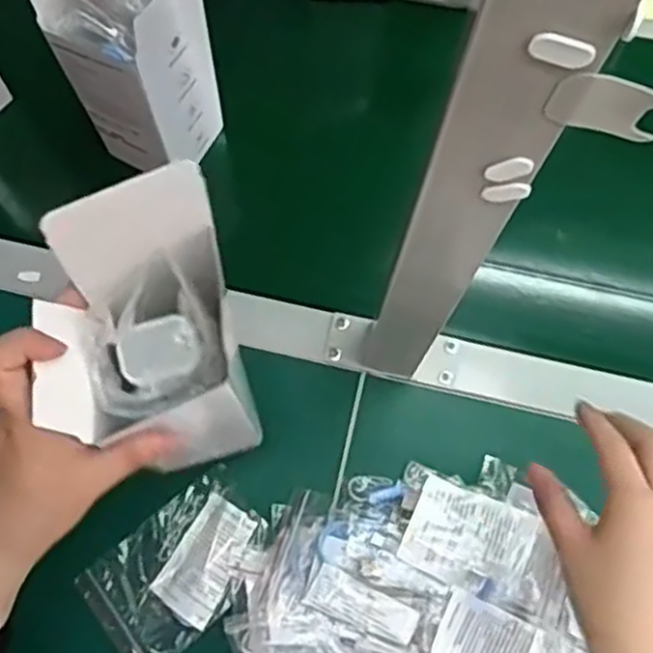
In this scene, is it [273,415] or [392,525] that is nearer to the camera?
[392,525]

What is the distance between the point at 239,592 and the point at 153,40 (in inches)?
14.50

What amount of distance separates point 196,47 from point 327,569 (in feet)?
1.204

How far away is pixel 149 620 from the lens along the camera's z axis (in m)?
0.512

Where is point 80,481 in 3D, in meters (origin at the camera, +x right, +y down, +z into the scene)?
(-0.120, 0.075, 0.355)

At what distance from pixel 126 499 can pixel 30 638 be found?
0.116 metres

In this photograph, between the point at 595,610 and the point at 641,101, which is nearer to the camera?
the point at 641,101

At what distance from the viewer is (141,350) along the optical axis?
0.360 metres

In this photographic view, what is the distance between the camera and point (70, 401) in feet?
1.120

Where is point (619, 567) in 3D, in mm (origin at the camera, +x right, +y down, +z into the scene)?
(137, 114, 367)

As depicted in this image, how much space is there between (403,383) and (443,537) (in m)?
0.121

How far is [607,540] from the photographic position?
0.375 meters

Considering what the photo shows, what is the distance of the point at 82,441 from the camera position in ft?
1.127

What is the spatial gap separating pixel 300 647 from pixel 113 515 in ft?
0.529

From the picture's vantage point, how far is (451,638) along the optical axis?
1.585ft

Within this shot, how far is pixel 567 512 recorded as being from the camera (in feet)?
1.288

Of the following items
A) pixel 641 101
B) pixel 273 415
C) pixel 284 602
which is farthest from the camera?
pixel 273 415

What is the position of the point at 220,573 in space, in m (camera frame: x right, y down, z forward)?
(-0.074, 0.169, 0.512)

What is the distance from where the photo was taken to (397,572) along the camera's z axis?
501mm

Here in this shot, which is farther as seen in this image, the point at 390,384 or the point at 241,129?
the point at 241,129

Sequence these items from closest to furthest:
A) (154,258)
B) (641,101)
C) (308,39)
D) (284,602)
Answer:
(641,101), (154,258), (284,602), (308,39)

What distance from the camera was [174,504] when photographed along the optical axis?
0.536 metres

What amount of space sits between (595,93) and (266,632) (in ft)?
1.276
